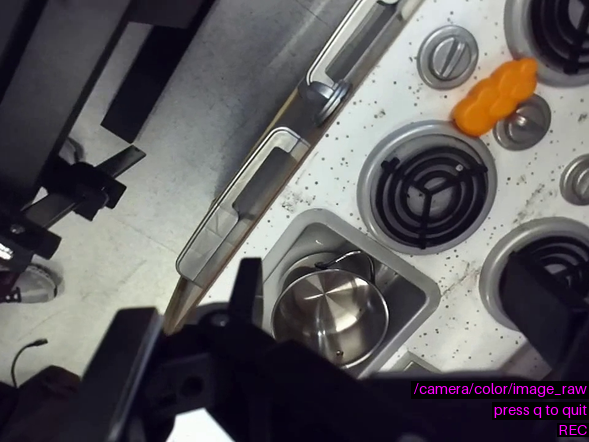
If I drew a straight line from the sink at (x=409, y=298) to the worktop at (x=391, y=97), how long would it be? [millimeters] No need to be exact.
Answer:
Close to 222 mm.
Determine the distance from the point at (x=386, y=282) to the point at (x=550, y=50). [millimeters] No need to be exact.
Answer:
Roughly 282 mm in a straight line.
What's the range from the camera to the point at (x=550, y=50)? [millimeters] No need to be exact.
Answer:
Roughly 389 mm from the viewpoint.
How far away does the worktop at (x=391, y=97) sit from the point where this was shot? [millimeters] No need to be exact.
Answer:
The worktop at (x=391, y=97) sits about 410 mm away.
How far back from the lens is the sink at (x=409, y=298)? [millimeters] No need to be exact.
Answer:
It's about 498 mm away.
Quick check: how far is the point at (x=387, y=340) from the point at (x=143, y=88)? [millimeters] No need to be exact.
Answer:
Roughly 730 mm.
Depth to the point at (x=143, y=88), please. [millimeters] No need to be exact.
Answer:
Maybe 944 mm.
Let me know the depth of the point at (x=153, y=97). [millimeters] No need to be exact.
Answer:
952 mm or so.
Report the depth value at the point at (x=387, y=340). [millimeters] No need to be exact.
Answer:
Somewhere near 509 mm.
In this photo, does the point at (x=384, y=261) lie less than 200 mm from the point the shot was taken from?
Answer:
no
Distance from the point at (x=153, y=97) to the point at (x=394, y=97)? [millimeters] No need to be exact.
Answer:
approx 680 mm
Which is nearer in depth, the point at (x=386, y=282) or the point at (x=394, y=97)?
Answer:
Looks like the point at (x=394, y=97).
